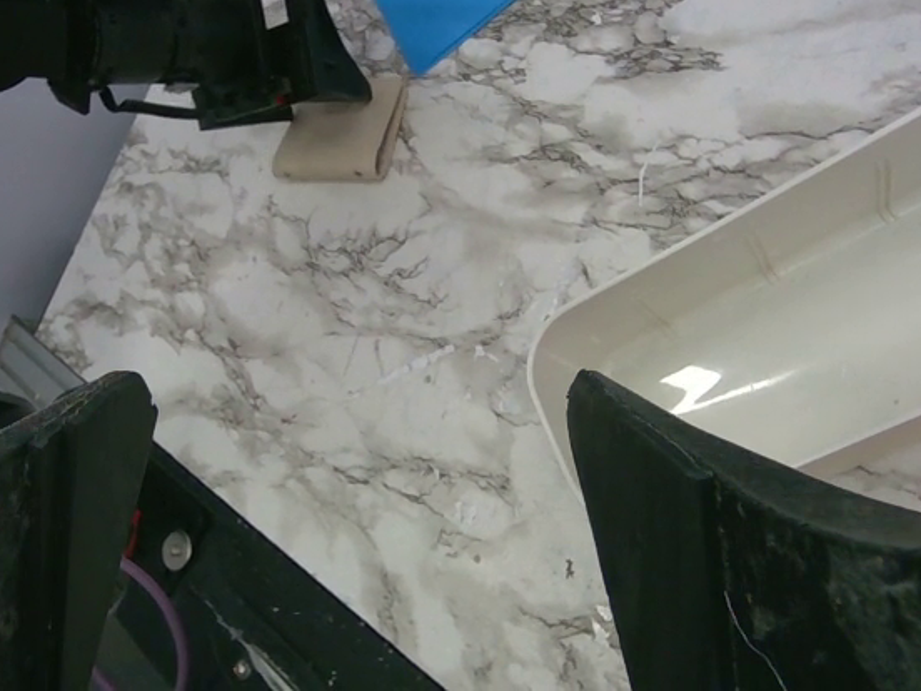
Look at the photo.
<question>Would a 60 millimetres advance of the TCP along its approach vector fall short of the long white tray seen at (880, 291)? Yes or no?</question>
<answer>Yes</answer>
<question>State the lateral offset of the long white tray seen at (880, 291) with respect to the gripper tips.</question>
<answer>Just about 23.3 centimetres to the right.</answer>
